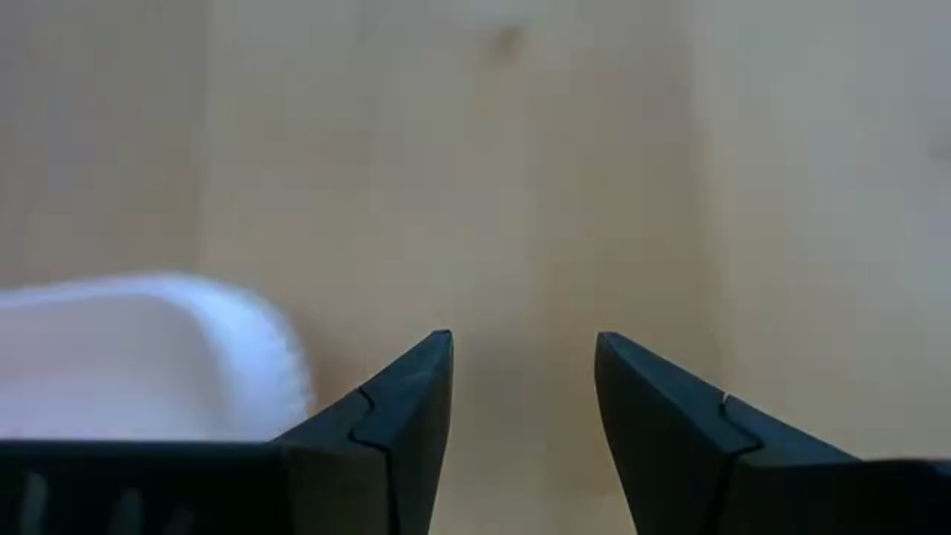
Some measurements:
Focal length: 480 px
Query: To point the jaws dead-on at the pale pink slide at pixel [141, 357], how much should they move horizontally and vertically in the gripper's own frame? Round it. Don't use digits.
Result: left: ten centimetres, then down: one centimetre
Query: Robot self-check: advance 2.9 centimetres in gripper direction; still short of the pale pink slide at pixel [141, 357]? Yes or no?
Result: no
